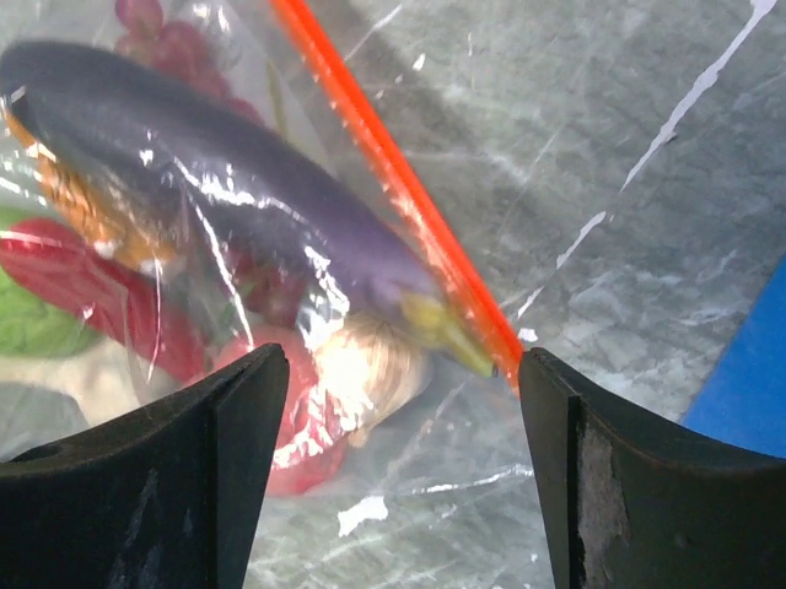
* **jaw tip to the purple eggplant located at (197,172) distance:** 9.1cm
